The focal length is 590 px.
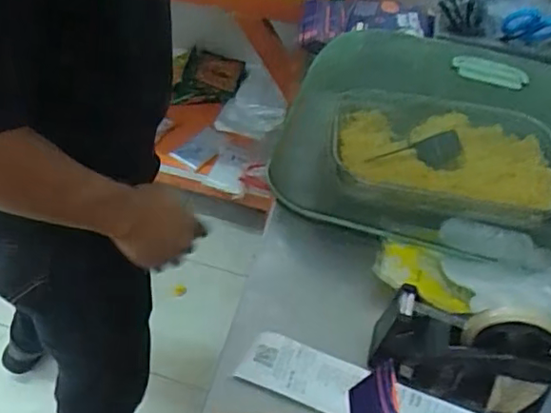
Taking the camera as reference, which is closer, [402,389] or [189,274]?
[402,389]

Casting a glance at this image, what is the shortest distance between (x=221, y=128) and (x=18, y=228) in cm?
119.3

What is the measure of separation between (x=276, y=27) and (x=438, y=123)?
486 mm

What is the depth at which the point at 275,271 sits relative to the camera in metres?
0.68

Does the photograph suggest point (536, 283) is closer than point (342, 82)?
Yes

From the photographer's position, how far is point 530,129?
2.750 feet

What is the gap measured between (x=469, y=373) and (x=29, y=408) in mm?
1095

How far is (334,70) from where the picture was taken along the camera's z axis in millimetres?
832

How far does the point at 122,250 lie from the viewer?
0.62 metres

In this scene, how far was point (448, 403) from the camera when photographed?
0.58m

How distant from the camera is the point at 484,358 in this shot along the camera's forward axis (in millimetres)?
563

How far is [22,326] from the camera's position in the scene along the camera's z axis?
1.27 m

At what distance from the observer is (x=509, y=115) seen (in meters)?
0.86

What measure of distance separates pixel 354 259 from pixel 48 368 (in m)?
0.94

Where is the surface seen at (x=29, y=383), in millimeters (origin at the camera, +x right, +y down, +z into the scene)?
(-588, 422, 1344)

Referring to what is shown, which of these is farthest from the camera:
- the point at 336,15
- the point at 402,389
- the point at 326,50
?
the point at 336,15

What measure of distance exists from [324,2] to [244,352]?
2.407 ft

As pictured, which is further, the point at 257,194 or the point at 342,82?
the point at 257,194

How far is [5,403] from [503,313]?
1.20 meters

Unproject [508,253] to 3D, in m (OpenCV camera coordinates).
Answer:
(0.265, 0.055, 0.716)

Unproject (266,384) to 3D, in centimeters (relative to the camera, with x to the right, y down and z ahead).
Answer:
(-0.9, 17.3, 57.1)

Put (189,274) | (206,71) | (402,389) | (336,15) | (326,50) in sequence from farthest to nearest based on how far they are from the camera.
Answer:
(206,71) > (189,274) > (336,15) > (326,50) > (402,389)

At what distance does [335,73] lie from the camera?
2.736ft
